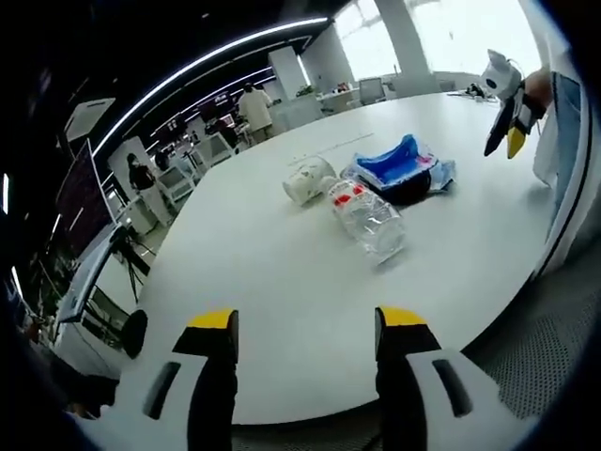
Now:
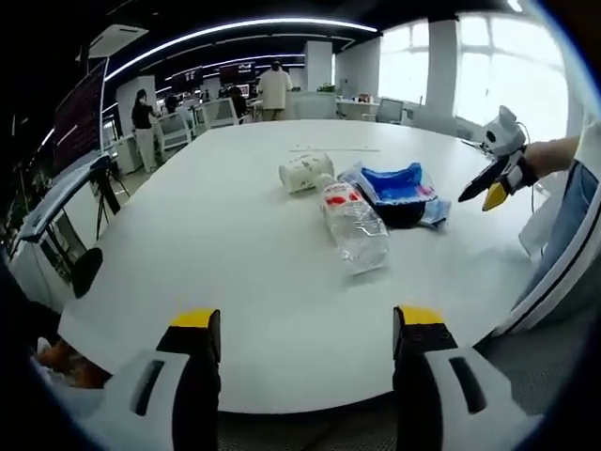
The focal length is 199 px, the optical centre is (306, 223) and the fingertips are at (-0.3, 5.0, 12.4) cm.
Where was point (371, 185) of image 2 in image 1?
[371, 173]
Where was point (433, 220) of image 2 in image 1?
[441, 185]
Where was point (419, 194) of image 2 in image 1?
[420, 164]
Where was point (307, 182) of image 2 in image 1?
[312, 190]
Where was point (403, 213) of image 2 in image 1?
[410, 189]
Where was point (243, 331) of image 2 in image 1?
[287, 344]
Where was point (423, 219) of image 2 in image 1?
[432, 187]
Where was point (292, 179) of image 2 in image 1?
[298, 192]
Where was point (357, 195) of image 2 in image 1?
[361, 188]
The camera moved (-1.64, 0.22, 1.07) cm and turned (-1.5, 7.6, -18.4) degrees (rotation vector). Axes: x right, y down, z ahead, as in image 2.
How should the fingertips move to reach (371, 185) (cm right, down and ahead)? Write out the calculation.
In image 1: (371, 173)
Lens distortion: too large to triangulate
Estimated depth ≈ 28.1 cm
Right of the camera ≈ 9.7 cm
Down from the camera ≈ -5.6 cm
Offset = (right, down, depth) - fingertips = (9.7, -5.6, 28.1) - (-0.3, 5.0, 12.4) = (10.0, -10.6, 15.7) cm
Between the fingers? no
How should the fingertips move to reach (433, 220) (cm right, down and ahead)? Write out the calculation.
In image 1: (441, 185)
Lens distortion: too large to triangulate
Estimated depth ≈ 28.0 cm
Right of the camera ≈ 21.0 cm
Down from the camera ≈ -0.5 cm
Offset = (right, down, depth) - fingertips = (21.0, -0.5, 28.0) - (-0.3, 5.0, 12.4) = (21.3, -5.5, 15.6) cm
Between the fingers? no
